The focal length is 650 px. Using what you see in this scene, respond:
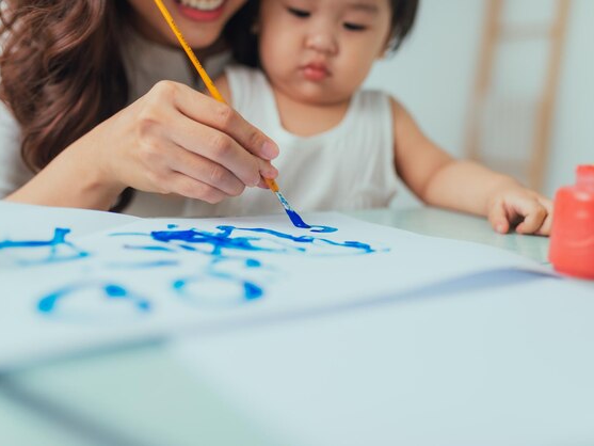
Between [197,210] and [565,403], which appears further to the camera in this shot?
[197,210]

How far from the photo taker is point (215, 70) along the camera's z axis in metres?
1.07

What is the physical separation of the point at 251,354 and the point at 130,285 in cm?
11

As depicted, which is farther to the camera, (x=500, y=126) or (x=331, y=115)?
(x=500, y=126)

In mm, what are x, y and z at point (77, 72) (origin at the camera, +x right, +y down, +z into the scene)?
(-292, -200, 856)

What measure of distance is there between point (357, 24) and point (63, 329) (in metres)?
0.78

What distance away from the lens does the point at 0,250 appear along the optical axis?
17.0 inches

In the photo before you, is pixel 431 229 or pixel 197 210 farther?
pixel 197 210

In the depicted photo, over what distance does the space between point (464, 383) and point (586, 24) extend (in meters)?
2.58

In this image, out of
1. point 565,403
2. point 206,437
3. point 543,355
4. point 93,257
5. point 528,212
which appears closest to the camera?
point 206,437

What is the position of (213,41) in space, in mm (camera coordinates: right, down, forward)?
(-131, -287, 1017)

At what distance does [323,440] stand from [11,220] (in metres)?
0.39

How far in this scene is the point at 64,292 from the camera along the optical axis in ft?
1.14

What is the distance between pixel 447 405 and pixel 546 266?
30cm

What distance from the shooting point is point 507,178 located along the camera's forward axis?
85cm

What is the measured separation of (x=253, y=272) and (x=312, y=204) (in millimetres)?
600

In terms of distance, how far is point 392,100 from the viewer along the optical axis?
1.11 m

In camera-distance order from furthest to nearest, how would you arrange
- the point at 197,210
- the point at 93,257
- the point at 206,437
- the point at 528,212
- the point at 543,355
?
the point at 197,210 → the point at 528,212 → the point at 93,257 → the point at 543,355 → the point at 206,437

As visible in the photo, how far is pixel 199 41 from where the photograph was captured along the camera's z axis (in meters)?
0.96

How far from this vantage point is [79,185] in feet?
2.32

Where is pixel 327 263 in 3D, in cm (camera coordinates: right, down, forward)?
(2, 3, 45)

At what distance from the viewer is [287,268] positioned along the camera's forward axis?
1.43ft

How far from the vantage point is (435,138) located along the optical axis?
309cm
